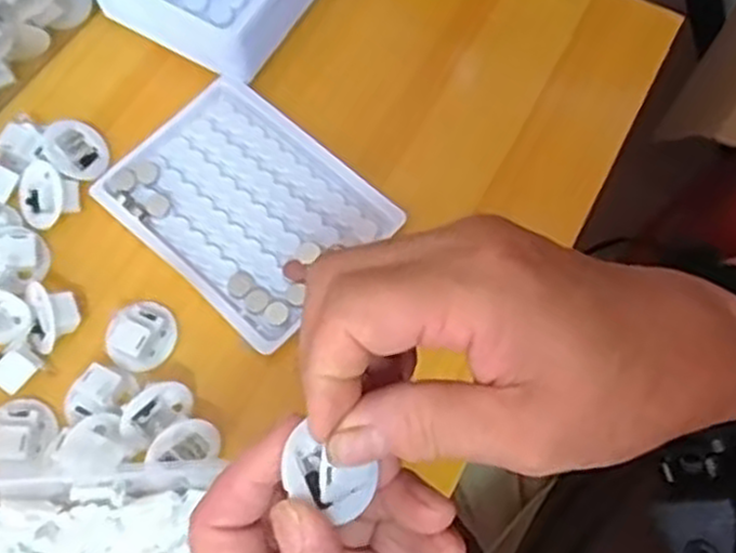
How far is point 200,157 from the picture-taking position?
0.41 metres

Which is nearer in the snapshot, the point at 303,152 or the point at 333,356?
the point at 333,356

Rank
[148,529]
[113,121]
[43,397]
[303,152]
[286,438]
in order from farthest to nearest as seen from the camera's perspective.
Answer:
[113,121], [303,152], [43,397], [148,529], [286,438]

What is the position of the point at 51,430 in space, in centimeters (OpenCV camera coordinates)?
(-14.0, 6.8, 35.7)

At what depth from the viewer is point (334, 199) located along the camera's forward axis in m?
0.40

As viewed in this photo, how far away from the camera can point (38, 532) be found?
1.076 feet

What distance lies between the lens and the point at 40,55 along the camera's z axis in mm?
441

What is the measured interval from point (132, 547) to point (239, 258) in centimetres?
13.8

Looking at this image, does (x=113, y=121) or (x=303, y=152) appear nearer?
(x=303, y=152)

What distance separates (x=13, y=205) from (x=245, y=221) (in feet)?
0.38

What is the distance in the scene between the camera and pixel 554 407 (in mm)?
213

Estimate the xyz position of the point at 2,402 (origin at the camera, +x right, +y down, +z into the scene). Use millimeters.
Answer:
(-162, 55, 357)

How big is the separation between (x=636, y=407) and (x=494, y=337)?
45 millimetres

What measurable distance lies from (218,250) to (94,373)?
0.08 m

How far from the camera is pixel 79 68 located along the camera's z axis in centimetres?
44.9

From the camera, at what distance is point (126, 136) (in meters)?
0.45

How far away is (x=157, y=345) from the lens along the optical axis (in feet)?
1.22

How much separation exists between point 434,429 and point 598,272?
0.06 metres

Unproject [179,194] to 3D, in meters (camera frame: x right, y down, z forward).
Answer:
(-0.095, -0.041, 0.401)

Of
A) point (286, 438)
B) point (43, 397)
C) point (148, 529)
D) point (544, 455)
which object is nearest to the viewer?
point (544, 455)

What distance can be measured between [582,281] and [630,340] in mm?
20

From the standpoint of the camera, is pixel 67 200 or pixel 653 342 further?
pixel 67 200

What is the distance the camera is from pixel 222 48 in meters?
0.40
